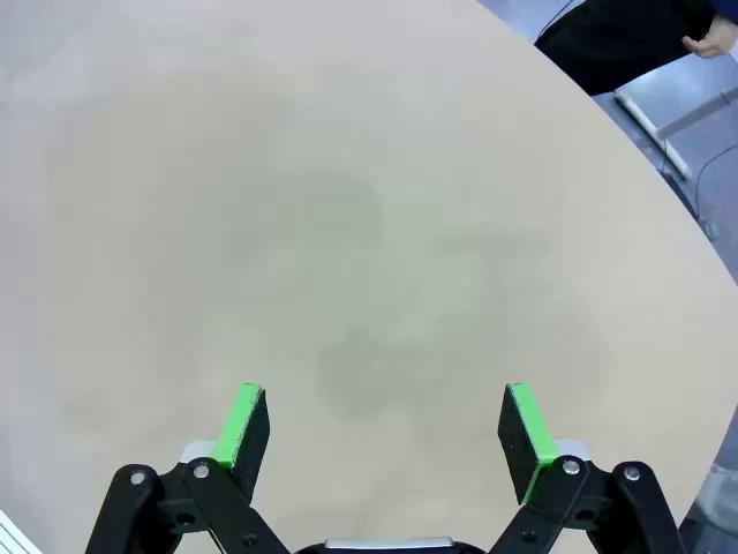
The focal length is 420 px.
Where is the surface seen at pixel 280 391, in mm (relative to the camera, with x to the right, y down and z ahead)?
(-55, 66, 249)

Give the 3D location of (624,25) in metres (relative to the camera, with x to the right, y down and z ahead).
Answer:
(0.504, -0.514, 0.603)

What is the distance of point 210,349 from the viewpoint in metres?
0.245

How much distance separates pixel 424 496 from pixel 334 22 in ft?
1.177

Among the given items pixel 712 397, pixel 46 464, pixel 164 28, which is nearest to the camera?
pixel 46 464

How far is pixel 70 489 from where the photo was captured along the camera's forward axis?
21.3cm

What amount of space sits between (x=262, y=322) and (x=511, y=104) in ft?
0.832

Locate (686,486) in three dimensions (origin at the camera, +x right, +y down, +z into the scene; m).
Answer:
(0.318, 0.201, 0.297)

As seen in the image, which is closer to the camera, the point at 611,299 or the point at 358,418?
the point at 358,418

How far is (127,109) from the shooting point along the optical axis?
252 mm

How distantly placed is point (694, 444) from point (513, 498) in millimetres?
221

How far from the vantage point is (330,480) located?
24.7 centimetres

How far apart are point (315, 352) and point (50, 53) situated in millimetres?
345

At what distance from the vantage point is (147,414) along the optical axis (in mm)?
232

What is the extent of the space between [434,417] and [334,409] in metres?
0.065

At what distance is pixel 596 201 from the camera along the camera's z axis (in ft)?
1.012

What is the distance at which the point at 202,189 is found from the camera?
0.256 meters

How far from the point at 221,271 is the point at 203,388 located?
0.243ft

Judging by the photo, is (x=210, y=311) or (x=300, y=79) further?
(x=300, y=79)

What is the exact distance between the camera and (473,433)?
267mm

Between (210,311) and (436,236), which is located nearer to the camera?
(210,311)

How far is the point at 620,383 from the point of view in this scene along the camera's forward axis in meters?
0.292

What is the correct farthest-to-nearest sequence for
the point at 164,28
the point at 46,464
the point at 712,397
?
the point at 712,397 → the point at 164,28 → the point at 46,464
